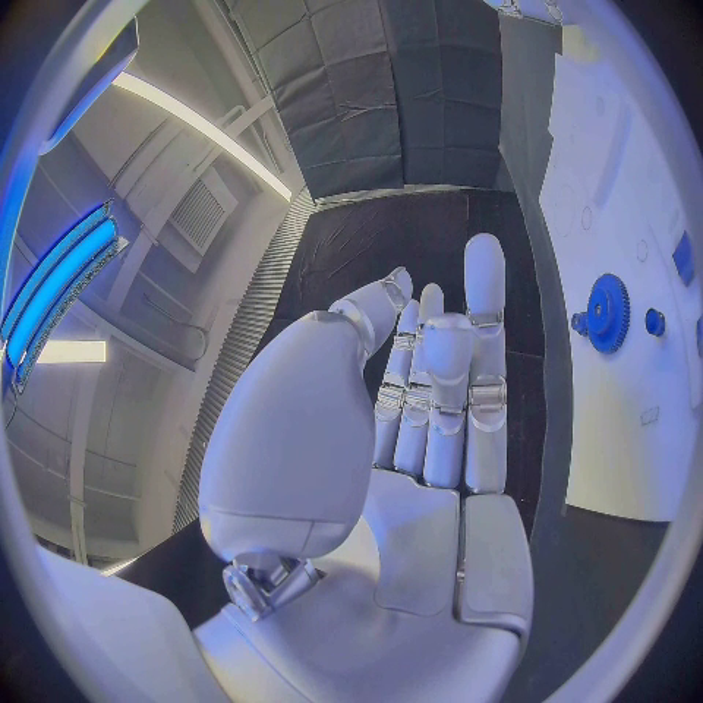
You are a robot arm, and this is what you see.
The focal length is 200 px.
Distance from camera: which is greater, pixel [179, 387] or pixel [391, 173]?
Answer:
pixel [179, 387]
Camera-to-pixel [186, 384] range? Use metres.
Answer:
1.29 metres
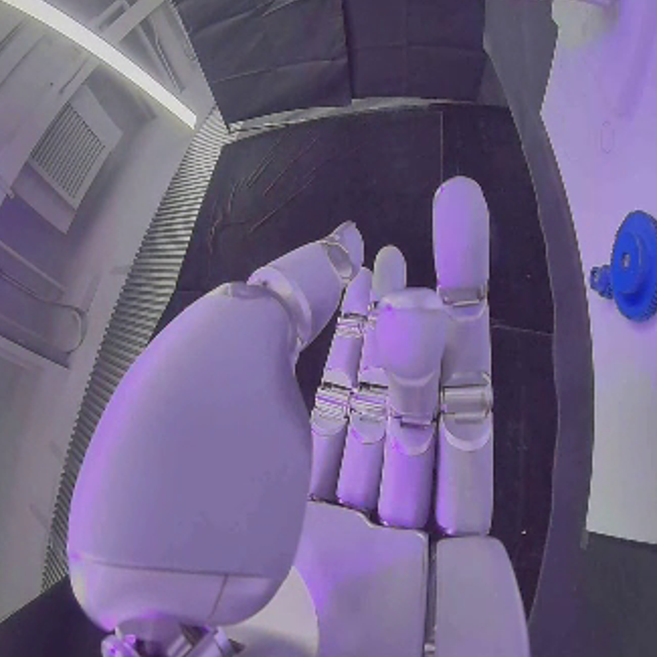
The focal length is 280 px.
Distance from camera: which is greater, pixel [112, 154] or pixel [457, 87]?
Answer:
pixel [112, 154]
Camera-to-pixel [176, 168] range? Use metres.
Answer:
1.55 metres
